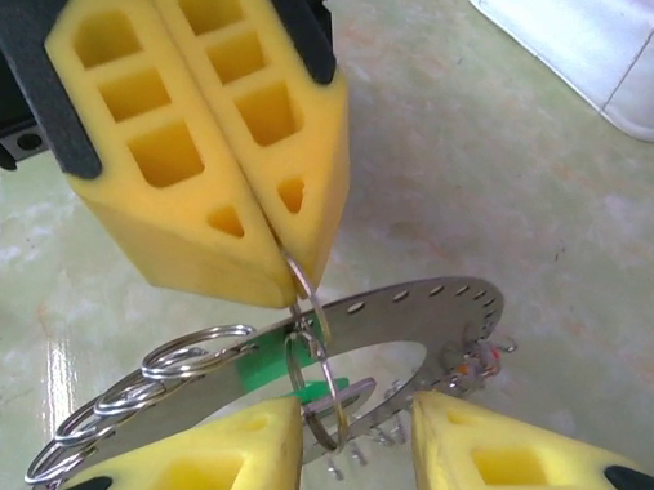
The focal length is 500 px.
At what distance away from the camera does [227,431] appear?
7.8 centimetres

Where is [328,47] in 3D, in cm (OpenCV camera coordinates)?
(0.0, -3.7, 9.1)

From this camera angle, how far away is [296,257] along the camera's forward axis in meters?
0.084

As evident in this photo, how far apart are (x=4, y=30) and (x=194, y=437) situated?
0.074m

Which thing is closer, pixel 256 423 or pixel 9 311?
pixel 256 423

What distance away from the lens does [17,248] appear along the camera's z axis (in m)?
0.309

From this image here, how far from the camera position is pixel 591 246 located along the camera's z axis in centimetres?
32.3

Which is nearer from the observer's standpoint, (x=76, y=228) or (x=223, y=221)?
(x=223, y=221)

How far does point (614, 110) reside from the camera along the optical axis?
37.4cm

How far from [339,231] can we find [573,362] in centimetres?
15.8

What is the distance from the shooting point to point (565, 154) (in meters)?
0.366

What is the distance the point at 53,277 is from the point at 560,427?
296mm

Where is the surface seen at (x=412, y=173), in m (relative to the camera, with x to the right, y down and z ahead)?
(0.060, -0.051, 0.350)

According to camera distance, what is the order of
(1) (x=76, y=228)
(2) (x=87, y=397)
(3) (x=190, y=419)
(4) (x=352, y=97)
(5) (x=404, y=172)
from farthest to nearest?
(4) (x=352, y=97) > (5) (x=404, y=172) > (1) (x=76, y=228) > (2) (x=87, y=397) > (3) (x=190, y=419)

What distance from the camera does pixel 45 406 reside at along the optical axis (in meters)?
0.263

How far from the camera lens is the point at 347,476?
9.86 inches

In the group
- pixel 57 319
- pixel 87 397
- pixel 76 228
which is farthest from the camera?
pixel 76 228

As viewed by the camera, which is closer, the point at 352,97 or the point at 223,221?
the point at 223,221

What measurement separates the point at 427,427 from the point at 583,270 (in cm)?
27.9

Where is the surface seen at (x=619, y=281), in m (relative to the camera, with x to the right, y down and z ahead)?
(0.186, 0.023, 0.311)

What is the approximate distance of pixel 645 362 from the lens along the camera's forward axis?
0.284 metres

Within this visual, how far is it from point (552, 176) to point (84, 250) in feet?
1.041

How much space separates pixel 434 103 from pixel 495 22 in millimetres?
127
